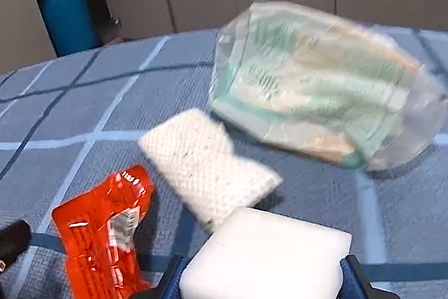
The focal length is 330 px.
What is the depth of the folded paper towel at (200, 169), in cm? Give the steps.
Physical span ≈ 4.8 cm
Endpoints: (175, 191), (232, 142)
Span in the image = √((232 - 175)² + (191 - 142)²) = 75 px
Distance from the camera = focal length × physical span / span in the image = 330 × 4.8 / 75 = 21.1 cm
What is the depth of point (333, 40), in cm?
18.7
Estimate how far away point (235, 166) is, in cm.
18.9
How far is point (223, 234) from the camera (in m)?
0.125
